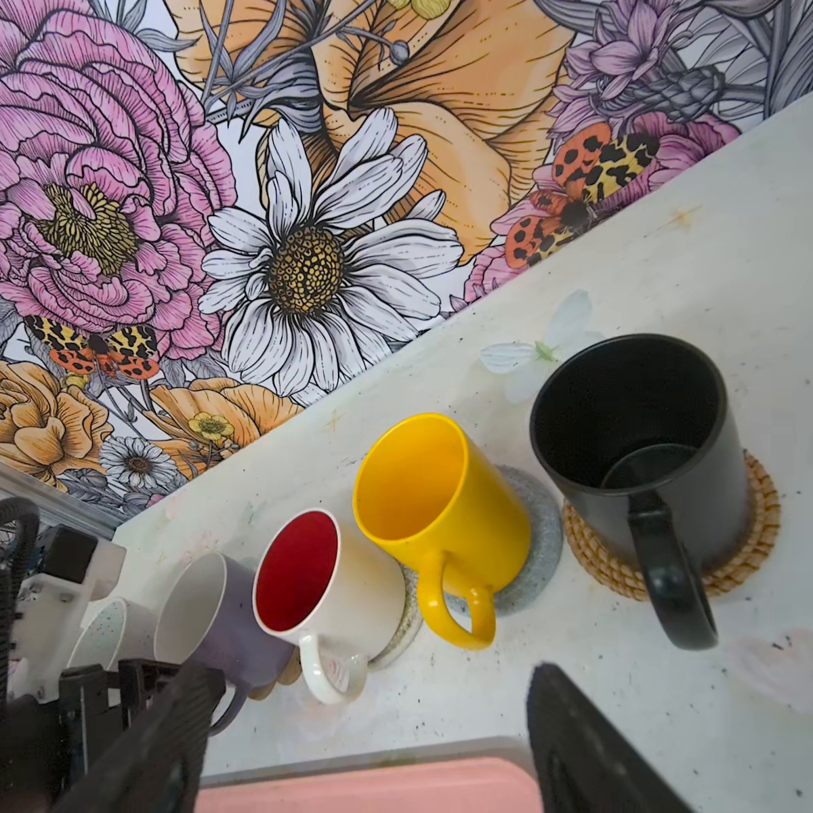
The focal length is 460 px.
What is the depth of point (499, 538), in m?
0.267
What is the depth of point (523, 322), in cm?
42.7
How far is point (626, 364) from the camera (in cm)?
23.0
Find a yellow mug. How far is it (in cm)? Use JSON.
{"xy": [446, 515], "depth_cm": 23.6}
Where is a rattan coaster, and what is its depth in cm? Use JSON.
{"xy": [613, 574], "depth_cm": 26.4}
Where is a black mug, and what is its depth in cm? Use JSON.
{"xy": [635, 444], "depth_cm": 27.3}
